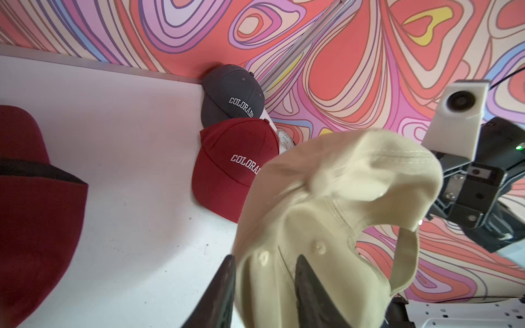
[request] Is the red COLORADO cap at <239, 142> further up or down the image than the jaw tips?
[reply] In the image, the red COLORADO cap at <239, 142> appears further up.
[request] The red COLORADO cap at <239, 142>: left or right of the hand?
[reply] With the gripper as reference, the red COLORADO cap at <239, 142> sits to the left.
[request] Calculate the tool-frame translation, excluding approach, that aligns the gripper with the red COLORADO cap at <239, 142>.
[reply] The in-plane displacement from the gripper axis to the red COLORADO cap at <239, 142> amounts to 4.9 cm to the left and 5.3 cm down.
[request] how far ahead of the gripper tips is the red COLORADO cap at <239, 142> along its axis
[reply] The axial distance from the jaws to the red COLORADO cap at <239, 142> is 29.6 cm.
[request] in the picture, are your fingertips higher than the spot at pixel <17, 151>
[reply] No.
